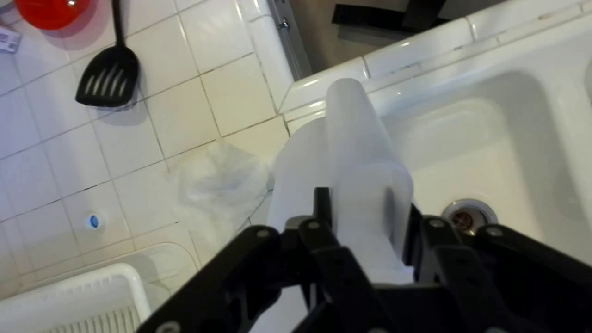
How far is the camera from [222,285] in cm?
9.4

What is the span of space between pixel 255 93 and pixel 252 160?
110mm

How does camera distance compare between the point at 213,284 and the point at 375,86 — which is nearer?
the point at 213,284

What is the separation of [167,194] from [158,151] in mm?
76

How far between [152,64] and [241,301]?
1.890ft

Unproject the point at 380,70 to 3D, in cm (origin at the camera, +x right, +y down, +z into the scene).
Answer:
(12.7, -15.2, 52.2)

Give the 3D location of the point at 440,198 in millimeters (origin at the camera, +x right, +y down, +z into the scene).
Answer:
(295, 60, 702)

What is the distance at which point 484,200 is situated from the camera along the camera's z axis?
0.688 metres

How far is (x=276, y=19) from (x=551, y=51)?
426 millimetres

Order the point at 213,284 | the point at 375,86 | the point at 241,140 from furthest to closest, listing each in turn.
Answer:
the point at 241,140, the point at 375,86, the point at 213,284

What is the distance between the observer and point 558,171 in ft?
1.832

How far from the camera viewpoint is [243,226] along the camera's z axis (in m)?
0.567

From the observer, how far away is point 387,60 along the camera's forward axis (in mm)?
520

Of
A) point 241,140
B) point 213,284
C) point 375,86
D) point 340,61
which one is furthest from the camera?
point 340,61

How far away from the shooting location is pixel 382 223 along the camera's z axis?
15.2 centimetres

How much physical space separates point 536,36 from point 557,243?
395 mm

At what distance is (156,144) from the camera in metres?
0.591

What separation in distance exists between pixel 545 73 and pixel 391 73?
225 millimetres

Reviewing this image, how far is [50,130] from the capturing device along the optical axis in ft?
2.064

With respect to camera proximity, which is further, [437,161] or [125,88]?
[437,161]

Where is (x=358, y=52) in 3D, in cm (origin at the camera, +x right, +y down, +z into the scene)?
(24.1, -47.0, 136.5)

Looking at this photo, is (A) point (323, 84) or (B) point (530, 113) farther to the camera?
(B) point (530, 113)

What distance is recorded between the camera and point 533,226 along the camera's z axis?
670mm
